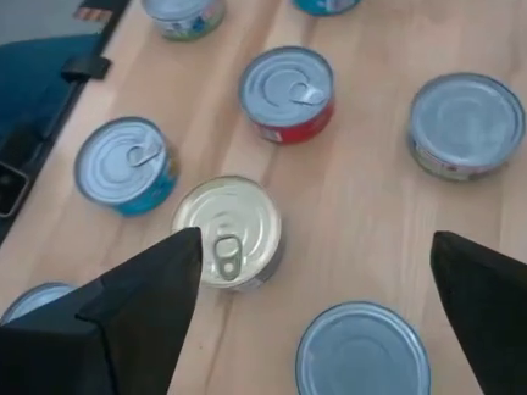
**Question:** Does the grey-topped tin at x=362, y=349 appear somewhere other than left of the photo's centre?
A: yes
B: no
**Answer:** A: yes

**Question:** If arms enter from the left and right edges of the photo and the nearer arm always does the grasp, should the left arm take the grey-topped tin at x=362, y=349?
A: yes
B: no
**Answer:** B: no

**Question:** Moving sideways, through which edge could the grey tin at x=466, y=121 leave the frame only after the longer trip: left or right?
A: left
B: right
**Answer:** A: left

